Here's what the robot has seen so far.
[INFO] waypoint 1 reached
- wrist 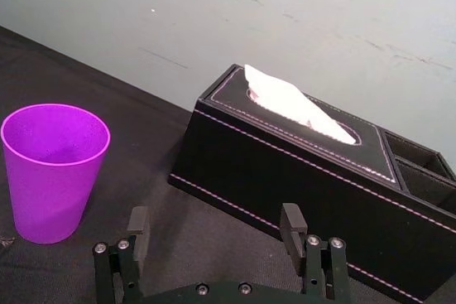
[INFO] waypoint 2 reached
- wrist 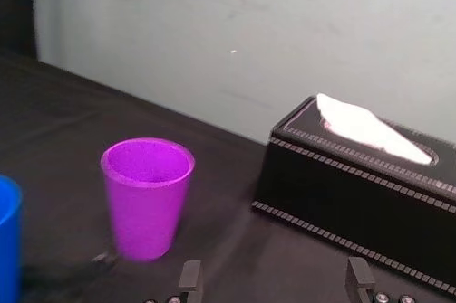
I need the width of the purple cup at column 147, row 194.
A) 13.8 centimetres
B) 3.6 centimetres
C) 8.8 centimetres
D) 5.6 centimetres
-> D
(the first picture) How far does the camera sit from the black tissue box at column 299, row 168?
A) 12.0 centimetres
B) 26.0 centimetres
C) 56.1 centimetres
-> B
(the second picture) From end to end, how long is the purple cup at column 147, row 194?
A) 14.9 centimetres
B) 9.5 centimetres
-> B
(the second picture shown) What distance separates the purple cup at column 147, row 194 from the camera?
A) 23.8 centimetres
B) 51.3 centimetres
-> A
